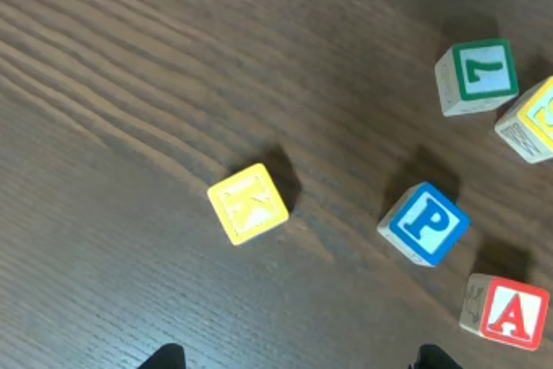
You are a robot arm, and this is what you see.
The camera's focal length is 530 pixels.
distance camera the yellow cube located at x=246, y=199
[meters]
Answer: 0.249 m, roughly.
Looking at the yellow cube located at x=246, y=199, how wide is it, in meters?
Answer: About 0.029 m, judging by the image.
